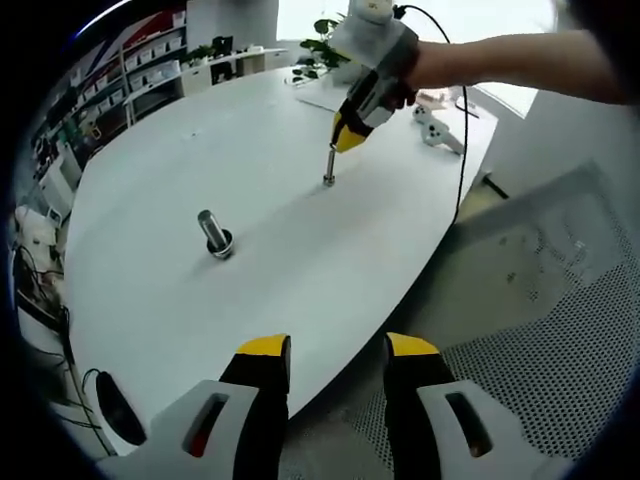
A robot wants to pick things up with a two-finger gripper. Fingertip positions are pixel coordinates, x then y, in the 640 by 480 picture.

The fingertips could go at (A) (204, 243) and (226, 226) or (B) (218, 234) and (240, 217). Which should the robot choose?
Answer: A

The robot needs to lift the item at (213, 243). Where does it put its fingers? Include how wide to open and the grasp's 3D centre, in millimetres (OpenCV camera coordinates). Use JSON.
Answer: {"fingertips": [[192, 246], [236, 223]], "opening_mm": 60, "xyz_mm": [-136, -10, 215]}

